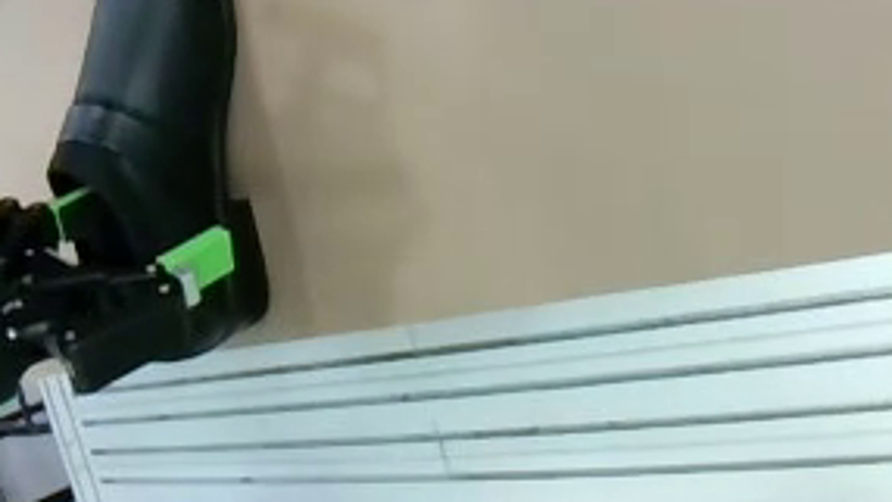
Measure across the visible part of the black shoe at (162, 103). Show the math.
Actual size ~ 8.6 cm
Edge pixels: (67, 115), (228, 95)
Size in the image = sqrt((228 - 67)**2 + (115 - 95)**2) = 162 px
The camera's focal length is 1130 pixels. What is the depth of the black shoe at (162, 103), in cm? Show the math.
Depth = focal length * actual size / size in the image = 1130 * 8.6 / 162 = 60.0 cm
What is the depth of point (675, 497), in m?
0.666
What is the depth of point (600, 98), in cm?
46.5
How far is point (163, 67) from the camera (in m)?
0.555
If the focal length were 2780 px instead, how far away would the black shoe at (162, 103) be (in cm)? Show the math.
Depth = focal length * actual size / size in the image = 2780 * 8.6 / 162 = 147.6 cm
